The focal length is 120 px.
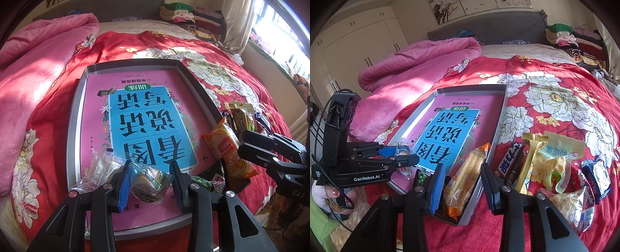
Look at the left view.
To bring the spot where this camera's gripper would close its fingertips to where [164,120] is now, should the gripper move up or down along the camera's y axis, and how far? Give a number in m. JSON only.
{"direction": "up", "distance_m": 0.054}

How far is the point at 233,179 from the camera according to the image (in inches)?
4.88

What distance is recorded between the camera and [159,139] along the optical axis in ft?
0.561

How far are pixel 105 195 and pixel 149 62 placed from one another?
27.7cm

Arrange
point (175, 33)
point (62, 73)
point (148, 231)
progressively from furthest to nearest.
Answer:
point (175, 33) → point (62, 73) → point (148, 231)

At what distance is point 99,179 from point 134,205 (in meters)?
0.054

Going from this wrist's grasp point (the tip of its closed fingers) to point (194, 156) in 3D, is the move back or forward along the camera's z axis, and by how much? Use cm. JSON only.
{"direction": "forward", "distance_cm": 3.3}

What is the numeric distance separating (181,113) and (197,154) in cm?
7.6

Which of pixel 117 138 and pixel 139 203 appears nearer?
pixel 139 203

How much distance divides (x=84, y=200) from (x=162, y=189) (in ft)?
0.213

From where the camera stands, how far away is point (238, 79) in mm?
293

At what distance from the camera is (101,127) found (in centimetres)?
16.8

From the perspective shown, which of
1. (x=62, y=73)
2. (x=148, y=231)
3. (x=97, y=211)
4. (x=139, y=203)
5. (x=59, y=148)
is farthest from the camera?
(x=62, y=73)

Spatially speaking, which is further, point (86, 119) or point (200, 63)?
point (200, 63)

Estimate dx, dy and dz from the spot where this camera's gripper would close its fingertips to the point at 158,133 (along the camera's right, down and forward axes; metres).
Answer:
(0.008, -0.035, 0.046)

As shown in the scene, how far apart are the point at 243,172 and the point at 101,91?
266mm

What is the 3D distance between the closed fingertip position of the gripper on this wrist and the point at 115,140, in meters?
0.065

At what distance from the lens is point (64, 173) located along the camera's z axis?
126 millimetres

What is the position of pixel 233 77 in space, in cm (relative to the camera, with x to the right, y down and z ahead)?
(26.7, -18.5, 29.7)

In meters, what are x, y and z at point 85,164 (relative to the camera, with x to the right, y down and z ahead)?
(-0.089, 0.042, 0.138)

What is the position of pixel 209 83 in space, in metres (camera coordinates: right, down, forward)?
(0.148, -0.130, 0.268)

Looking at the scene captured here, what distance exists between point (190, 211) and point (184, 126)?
0.463 ft

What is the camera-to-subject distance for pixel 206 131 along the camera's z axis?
18.9cm

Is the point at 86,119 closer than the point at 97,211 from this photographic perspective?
No

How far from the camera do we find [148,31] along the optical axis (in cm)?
45.6

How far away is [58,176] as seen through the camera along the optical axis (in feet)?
0.397

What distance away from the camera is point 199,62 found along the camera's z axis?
1.066 feet
